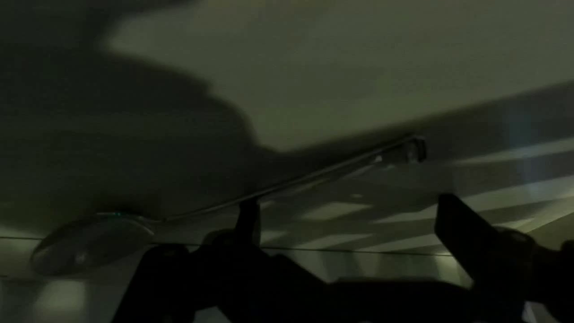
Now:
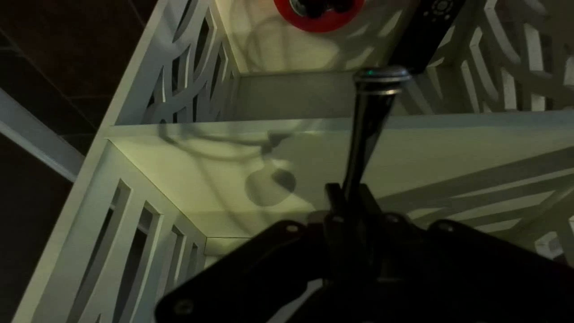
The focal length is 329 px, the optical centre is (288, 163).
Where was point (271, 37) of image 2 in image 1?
out of view
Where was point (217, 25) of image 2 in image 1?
out of view
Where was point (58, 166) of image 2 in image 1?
out of view
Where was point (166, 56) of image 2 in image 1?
out of view
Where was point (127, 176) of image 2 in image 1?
out of view
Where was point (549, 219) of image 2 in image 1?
out of view
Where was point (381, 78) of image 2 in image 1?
moved
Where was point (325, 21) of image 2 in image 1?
out of view
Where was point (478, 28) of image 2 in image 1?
out of view
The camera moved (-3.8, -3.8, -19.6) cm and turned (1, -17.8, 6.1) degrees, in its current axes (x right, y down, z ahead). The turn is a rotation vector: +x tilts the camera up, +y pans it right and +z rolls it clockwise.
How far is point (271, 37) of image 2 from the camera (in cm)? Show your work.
In image 1: out of view, so can't triangulate
Depth ~ 52.6 cm
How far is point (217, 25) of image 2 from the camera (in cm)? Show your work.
In image 1: out of view, so can't triangulate
Depth ~ 49.3 cm
